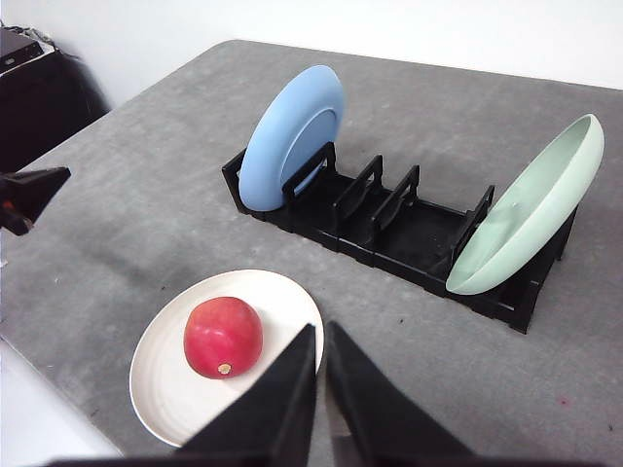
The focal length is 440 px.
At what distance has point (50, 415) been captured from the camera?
458mm

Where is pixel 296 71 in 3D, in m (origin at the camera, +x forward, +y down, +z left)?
(0.917, -0.334, 0.049)

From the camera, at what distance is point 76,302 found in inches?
22.16

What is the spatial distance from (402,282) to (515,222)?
0.135 m

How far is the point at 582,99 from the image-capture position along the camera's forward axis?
2.241ft

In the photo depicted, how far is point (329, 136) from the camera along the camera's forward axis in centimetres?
58.2

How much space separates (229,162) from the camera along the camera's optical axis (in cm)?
58.7

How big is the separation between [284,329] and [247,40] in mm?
831

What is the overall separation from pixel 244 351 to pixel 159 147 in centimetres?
51.1

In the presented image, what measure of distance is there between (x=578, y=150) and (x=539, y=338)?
0.191m

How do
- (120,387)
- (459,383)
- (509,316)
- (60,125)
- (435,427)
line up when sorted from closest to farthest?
(435,427) → (459,383) → (509,316) → (120,387) → (60,125)

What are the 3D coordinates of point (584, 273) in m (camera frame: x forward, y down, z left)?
(0.470, 0.044, -0.281)

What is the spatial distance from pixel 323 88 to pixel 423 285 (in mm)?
251

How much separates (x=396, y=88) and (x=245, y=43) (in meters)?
0.454

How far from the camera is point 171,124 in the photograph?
0.845 m

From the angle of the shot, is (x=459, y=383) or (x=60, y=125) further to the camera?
(x=60, y=125)

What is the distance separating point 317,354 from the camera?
0.353ft

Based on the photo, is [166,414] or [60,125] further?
[60,125]

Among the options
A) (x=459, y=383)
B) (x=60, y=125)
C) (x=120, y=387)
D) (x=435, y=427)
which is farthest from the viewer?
(x=60, y=125)

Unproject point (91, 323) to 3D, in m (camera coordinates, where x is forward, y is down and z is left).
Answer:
(0.536, 0.111, 0.276)

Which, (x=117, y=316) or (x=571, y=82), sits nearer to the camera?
(x=117, y=316)

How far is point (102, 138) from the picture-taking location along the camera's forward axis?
2.779 feet

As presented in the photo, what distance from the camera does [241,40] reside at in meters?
1.079
